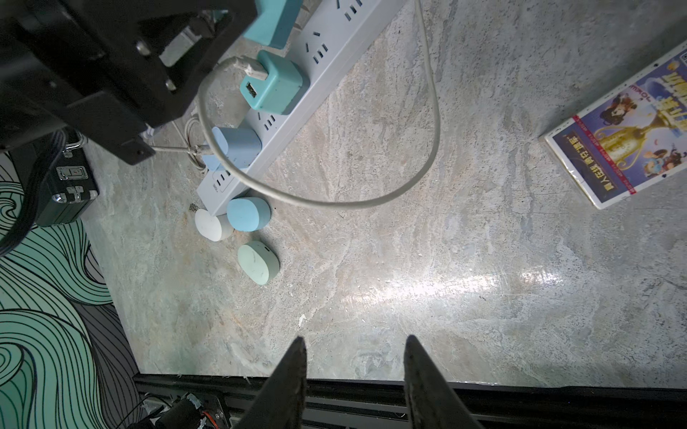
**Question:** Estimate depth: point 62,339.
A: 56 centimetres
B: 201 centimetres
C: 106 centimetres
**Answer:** A

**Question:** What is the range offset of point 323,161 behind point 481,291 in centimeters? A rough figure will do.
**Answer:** 5 centimetres

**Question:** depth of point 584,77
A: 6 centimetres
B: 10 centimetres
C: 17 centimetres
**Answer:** C

